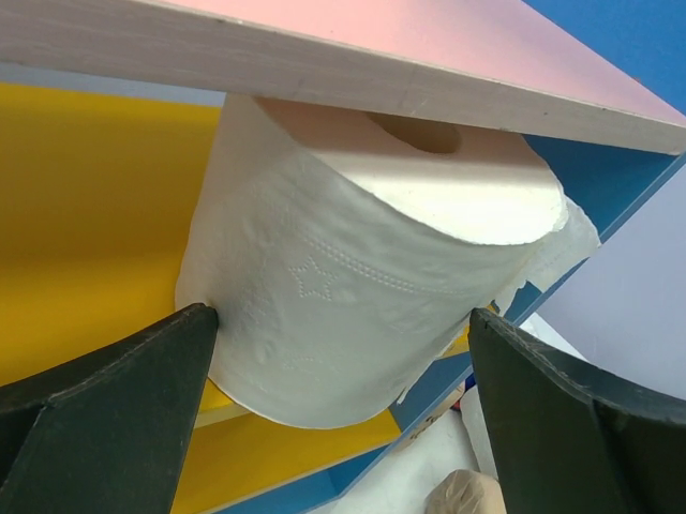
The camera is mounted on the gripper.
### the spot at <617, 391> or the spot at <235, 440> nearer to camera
The spot at <617, 391> sits closer.

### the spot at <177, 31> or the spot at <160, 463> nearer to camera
The spot at <177, 31> sits closer.

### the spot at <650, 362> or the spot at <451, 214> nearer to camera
The spot at <451, 214> sits closer.

